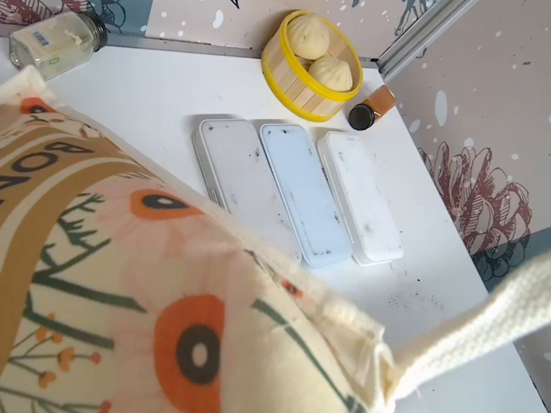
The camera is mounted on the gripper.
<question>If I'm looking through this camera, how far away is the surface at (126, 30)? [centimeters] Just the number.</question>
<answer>53.8</answer>
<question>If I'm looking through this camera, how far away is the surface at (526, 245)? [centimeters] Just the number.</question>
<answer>77.0</answer>
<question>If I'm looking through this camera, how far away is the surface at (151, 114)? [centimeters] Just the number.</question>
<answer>48.7</answer>
